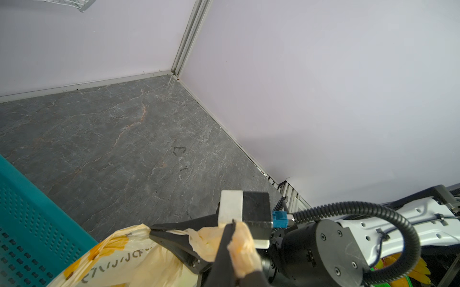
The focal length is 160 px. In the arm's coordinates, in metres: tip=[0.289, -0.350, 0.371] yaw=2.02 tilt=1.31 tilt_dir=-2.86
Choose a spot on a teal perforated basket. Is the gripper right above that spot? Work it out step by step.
Teal perforated basket: at (43, 240)
Spot straight below the gripper: (164, 273)
Gap right in the image: about -0.155 m
Gap up in the image: about 0.050 m
Image right, in the arm's axes = (cos(yaw), sin(yaw)) = (cos(2.02), sin(2.02)) = (-0.434, 0.901)
Image up, in the arm's axes = (-sin(yaw), cos(yaw)) = (-0.901, -0.434)
Move = gap right * image right + gap up * image up = -0.155 * (-0.434, 0.901) + 0.050 * (-0.901, -0.434) = (0.022, -0.161) m
New position = tip + move = (0.289, -0.350) + (0.022, -0.161) = (0.311, -0.511) m
Distance to move = sqrt(0.022^2 + (-0.161)^2) = 0.162 m
Lined up (within 0.02 m)? 0.162 >= 0.02, so no
